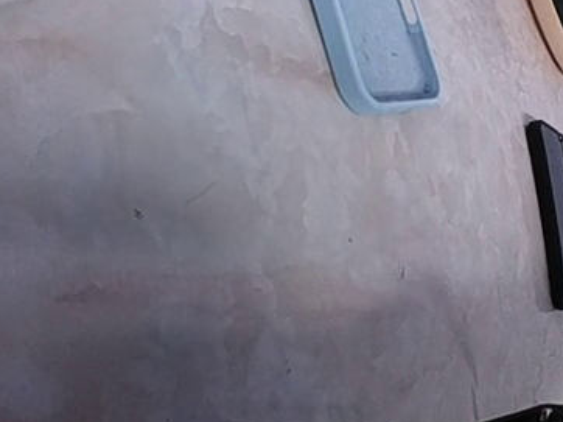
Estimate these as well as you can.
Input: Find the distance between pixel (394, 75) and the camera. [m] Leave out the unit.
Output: 0.247
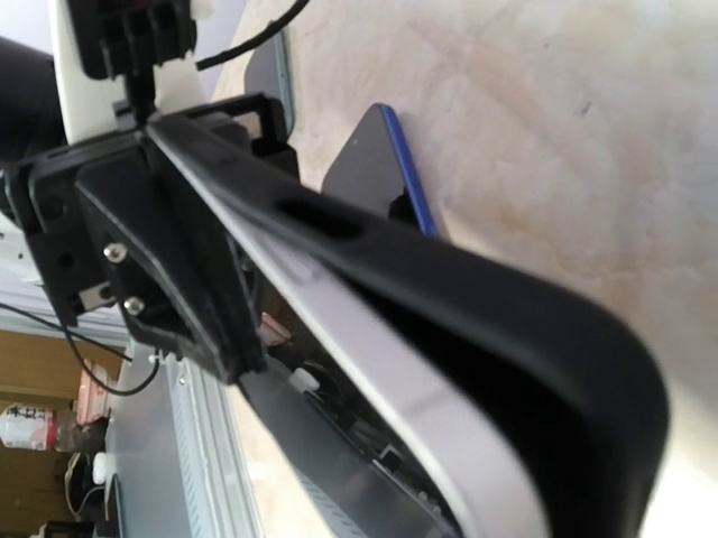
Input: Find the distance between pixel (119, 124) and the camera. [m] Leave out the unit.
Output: 0.189
